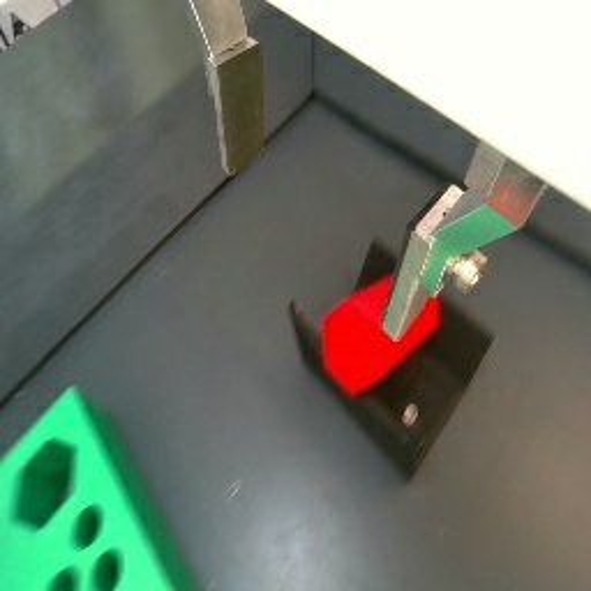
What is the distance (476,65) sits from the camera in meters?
0.067

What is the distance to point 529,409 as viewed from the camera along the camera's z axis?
0.289 meters

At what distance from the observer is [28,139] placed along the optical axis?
0.373 m

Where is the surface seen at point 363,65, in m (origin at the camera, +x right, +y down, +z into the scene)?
(0.094, -0.218, 0.448)

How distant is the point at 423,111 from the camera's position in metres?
0.405

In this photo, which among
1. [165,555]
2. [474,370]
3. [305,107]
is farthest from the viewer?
[305,107]

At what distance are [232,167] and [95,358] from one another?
0.310 m

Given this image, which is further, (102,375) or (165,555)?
(102,375)

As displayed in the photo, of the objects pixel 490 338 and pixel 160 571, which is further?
pixel 490 338

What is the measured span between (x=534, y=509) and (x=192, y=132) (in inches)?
17.08

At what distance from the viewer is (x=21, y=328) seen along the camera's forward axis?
0.380m

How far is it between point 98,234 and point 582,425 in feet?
1.564

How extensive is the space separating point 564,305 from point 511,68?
1.087 feet

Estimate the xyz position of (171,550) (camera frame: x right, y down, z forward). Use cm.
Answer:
(-9.1, 14.8, 28.1)

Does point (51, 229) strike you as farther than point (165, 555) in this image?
Yes

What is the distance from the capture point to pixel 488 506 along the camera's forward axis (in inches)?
10.47

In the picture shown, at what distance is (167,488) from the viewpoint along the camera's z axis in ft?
1.029

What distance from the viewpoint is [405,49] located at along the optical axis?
0.075 meters

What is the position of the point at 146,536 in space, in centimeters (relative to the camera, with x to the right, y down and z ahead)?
(-10.1, 12.8, 25.6)

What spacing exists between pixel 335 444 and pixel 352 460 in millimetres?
16

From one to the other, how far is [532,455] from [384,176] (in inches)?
10.15

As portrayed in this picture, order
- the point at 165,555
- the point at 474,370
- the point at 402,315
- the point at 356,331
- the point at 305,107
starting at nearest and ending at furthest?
the point at 402,315
the point at 356,331
the point at 165,555
the point at 474,370
the point at 305,107

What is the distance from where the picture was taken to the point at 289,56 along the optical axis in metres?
0.480
